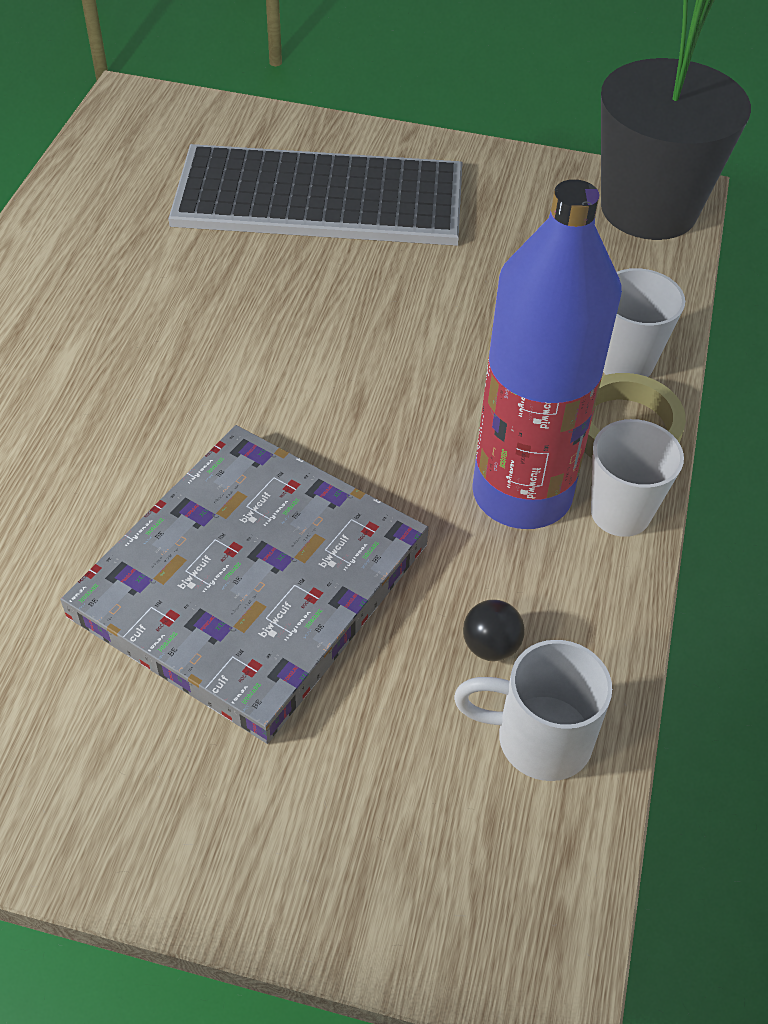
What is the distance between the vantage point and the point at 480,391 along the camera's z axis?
3.642 feet

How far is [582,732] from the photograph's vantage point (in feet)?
2.674

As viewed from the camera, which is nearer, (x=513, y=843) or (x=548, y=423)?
(x=513, y=843)

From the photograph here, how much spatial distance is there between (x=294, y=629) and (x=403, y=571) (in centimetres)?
11.3

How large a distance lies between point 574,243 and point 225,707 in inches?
16.30

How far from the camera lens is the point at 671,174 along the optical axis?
46.07 inches

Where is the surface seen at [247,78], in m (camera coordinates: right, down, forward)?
(-0.299, -0.950, 2.613)

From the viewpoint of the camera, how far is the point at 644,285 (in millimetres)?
1104

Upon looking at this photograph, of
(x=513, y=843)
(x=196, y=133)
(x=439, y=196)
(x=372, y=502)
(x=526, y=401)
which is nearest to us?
(x=513, y=843)

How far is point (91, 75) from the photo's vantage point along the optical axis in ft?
8.551

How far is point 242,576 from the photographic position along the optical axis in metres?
0.941

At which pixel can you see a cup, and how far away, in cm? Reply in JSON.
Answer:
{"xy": [636, 464], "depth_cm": 101.3}

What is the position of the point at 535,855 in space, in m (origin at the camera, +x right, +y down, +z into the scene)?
(0.106, 0.240, 0.833)

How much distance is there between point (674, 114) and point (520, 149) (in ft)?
0.736

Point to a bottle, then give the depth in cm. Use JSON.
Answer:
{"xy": [545, 364], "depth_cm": 85.9}

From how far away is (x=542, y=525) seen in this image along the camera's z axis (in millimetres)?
1011

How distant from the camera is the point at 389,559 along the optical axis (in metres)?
0.954

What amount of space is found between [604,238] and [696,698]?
0.729 meters

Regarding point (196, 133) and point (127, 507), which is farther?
point (196, 133)
